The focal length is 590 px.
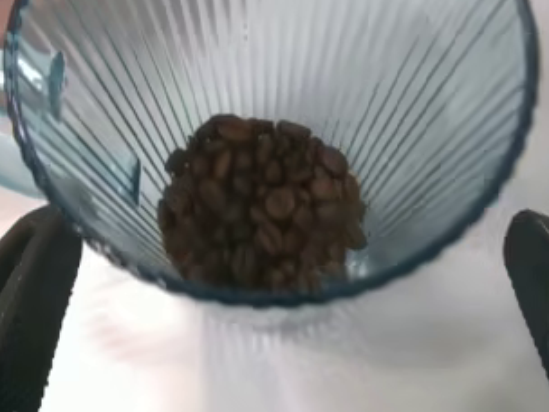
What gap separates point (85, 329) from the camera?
0.602ft

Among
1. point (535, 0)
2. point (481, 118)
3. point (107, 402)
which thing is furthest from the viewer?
point (535, 0)

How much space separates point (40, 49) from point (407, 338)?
0.14 meters

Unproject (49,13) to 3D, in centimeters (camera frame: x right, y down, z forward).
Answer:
(-4.0, -3.4, 10.5)

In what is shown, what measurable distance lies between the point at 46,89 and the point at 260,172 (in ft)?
0.30

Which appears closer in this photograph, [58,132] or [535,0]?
[58,132]

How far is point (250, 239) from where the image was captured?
184 mm

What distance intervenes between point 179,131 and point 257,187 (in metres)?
0.03

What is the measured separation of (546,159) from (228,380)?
5.21 inches

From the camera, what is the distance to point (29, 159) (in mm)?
93

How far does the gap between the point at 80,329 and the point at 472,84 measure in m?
0.14

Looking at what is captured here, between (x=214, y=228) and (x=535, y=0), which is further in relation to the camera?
(x=535, y=0)

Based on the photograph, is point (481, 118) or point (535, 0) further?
point (535, 0)

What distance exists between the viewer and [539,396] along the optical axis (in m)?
0.18

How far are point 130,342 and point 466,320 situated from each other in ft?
0.35

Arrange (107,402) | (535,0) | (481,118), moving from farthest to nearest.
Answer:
(535,0)
(107,402)
(481,118)

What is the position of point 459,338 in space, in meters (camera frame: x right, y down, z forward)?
(0.059, 0.043, 0.187)

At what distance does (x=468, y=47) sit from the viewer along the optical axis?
11.5 centimetres

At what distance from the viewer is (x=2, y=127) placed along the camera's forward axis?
0.362ft

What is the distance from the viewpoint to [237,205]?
0.19m

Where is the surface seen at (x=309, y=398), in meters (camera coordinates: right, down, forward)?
(0.011, 0.060, 0.179)

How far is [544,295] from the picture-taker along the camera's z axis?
110 millimetres

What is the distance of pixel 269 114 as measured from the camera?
19.7cm
